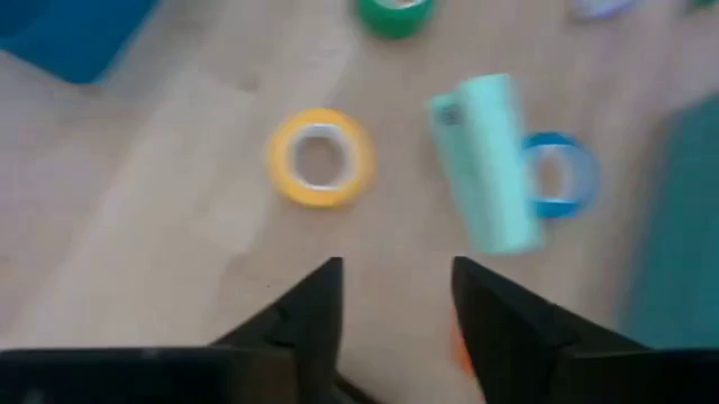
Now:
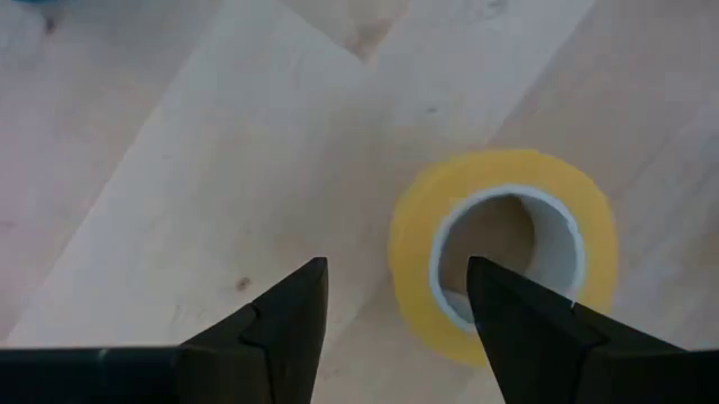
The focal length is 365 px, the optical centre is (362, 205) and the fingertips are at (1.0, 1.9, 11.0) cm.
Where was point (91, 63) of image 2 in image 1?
[109, 114]
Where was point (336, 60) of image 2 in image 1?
[240, 99]
